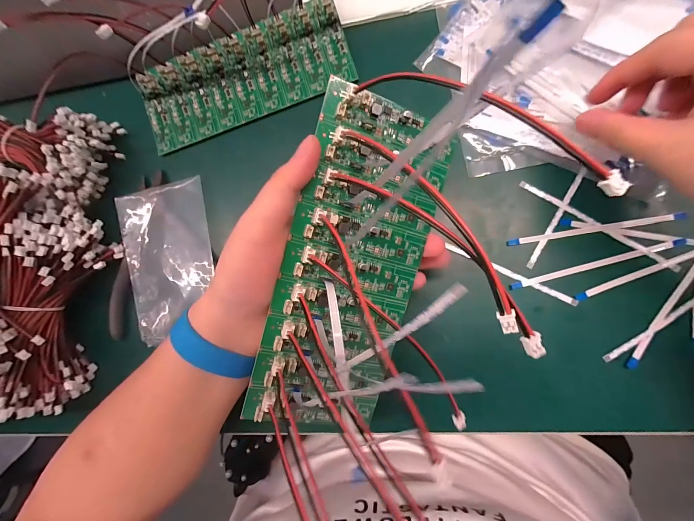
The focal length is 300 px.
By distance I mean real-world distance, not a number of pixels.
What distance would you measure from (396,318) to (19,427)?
0.41 m

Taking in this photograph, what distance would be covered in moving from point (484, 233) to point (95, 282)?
0.33 m

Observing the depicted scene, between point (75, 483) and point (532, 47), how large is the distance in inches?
17.06

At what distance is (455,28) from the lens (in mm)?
243

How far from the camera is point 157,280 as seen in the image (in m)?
0.26

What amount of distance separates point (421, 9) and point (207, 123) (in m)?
0.21

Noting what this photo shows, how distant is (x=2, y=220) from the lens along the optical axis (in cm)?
22.0

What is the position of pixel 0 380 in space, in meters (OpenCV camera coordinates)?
(-0.255, 0.088, 0.217)

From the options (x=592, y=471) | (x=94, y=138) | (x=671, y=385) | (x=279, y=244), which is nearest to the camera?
(x=279, y=244)

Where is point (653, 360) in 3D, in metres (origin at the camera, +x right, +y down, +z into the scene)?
(0.208, 0.068, 0.201)

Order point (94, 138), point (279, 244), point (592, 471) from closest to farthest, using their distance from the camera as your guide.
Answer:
point (279, 244) < point (94, 138) < point (592, 471)

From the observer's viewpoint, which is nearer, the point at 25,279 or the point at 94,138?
the point at 25,279

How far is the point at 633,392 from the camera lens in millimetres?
201

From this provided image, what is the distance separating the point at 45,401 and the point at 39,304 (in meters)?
0.08

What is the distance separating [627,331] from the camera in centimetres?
20.7

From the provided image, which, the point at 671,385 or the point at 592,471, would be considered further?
the point at 592,471

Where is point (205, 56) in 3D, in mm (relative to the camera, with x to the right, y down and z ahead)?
(-127, -183, 266)

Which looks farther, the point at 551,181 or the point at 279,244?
the point at 551,181

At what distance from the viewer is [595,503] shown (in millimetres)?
274

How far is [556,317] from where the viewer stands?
0.22 m

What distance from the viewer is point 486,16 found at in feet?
0.79

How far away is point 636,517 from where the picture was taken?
29.3cm

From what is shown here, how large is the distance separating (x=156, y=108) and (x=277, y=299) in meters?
0.24
